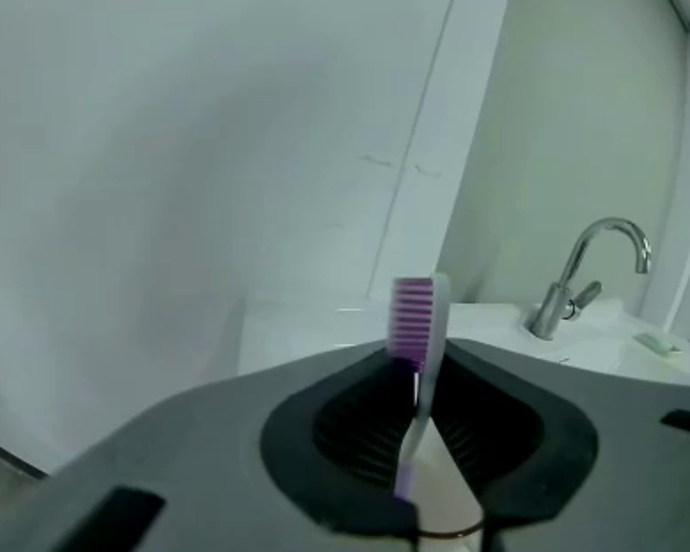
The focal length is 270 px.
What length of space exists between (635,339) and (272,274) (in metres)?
0.826

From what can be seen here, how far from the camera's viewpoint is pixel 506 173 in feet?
1.637

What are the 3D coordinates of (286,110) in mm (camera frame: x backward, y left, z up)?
(-277, 77, 184)

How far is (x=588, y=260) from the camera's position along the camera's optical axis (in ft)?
2.158

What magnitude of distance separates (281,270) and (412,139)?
0.786 ft

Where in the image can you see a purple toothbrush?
[419,343]

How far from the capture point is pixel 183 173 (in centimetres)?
29.1

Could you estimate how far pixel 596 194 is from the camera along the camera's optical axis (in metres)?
0.569

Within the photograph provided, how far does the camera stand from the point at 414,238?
14.27 inches

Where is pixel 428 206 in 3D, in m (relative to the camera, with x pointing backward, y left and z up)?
(-0.347, -0.113, 0.094)

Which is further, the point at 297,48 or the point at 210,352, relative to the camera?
the point at 210,352

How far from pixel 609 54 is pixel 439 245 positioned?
92.7 cm

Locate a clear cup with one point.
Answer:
(447, 529)

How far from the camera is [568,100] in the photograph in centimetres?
43.9

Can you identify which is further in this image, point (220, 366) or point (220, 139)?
point (220, 366)

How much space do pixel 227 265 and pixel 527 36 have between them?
2.559 ft

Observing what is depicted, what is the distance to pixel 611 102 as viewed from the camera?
452mm

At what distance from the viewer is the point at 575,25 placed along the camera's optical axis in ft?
1.140

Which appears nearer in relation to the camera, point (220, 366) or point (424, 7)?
point (424, 7)
